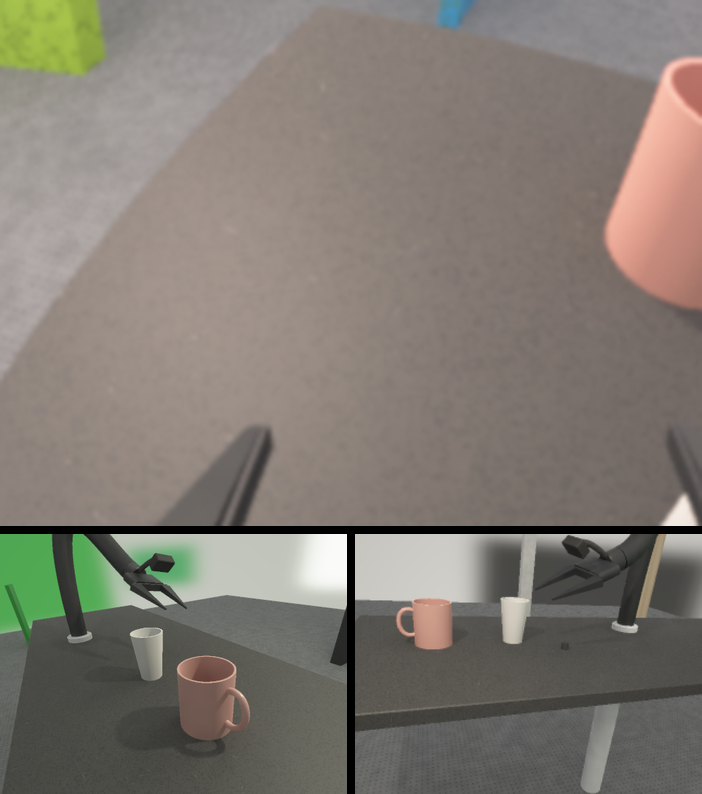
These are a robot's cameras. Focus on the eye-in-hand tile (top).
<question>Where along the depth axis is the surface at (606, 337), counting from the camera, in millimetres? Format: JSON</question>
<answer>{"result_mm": 304}</answer>
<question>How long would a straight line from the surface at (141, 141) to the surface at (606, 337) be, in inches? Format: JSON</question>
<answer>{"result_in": 62.1}</answer>
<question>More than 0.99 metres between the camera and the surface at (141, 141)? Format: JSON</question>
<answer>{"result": true}</answer>
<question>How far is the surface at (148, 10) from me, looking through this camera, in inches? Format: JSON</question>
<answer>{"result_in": 89.4}</answer>
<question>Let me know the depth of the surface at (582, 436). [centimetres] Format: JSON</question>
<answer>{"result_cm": 26.5}</answer>
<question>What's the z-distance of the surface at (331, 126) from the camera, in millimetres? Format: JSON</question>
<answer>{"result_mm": 424}</answer>
